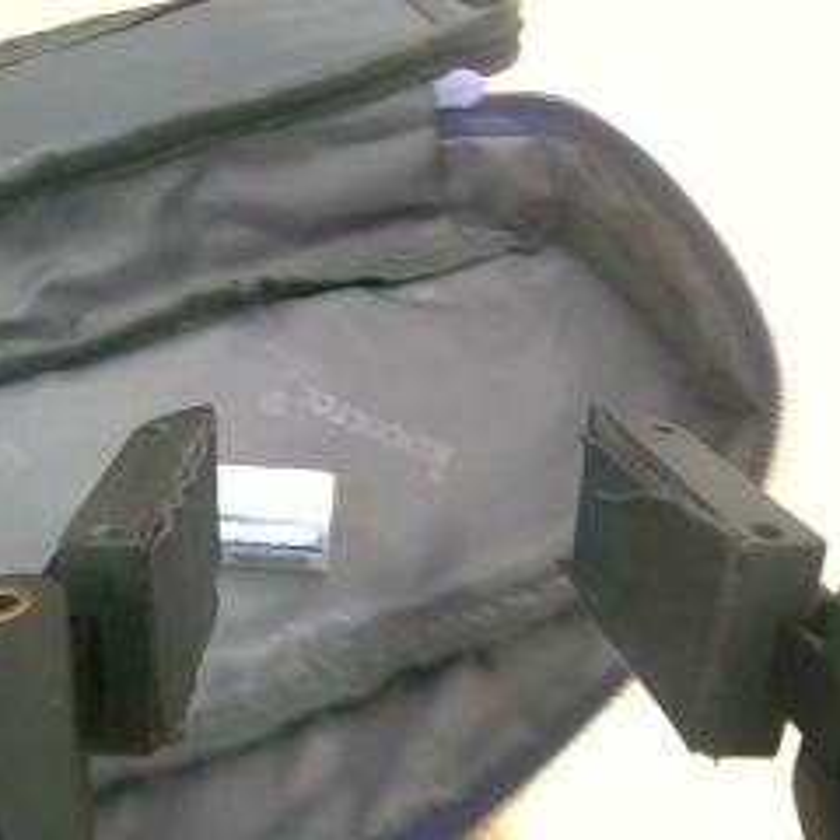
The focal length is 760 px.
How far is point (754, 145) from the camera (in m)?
0.22
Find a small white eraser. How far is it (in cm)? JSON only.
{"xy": [278, 498], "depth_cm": 14.9}
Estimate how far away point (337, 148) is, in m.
0.19
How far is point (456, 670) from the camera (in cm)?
13.6
